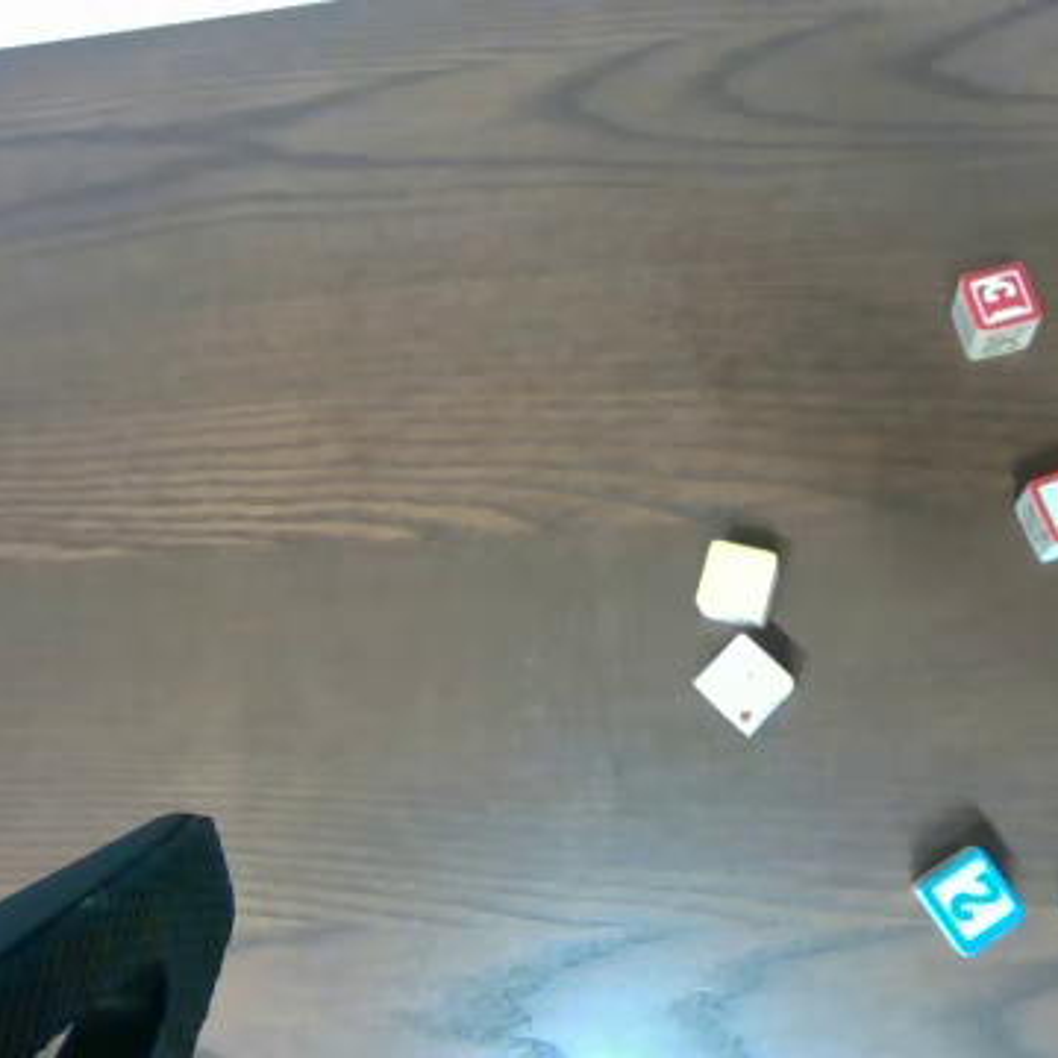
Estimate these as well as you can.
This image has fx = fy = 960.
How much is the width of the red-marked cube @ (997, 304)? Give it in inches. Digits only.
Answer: 1.5
